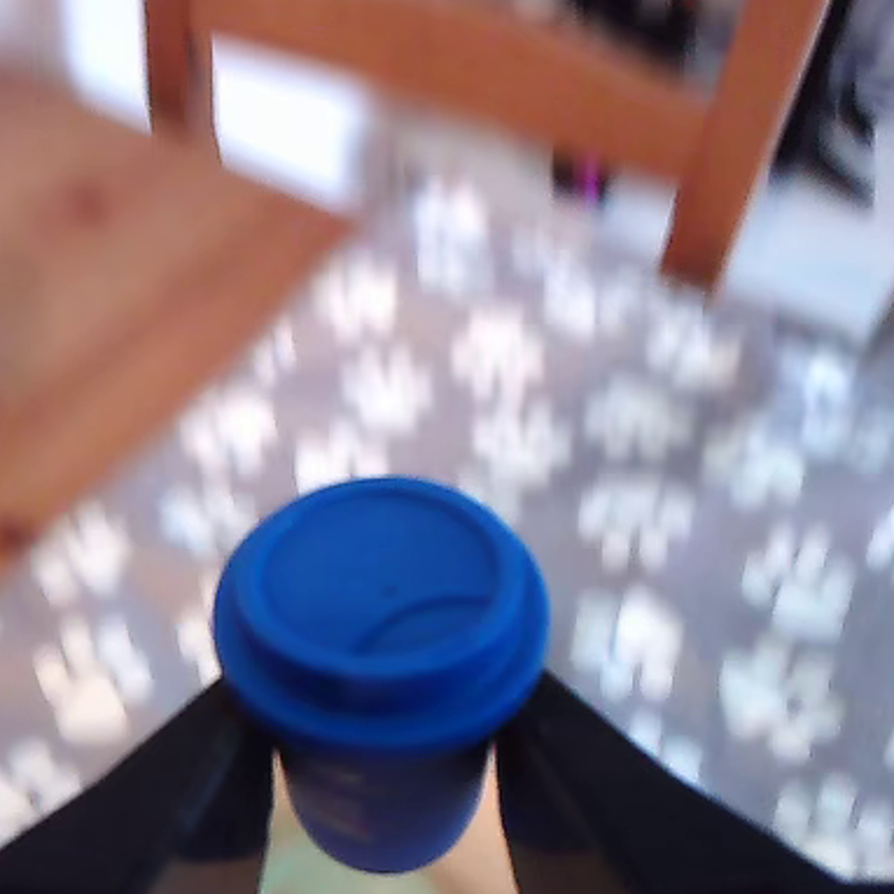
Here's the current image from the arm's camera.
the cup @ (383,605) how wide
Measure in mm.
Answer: 30
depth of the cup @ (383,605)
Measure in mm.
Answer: 100
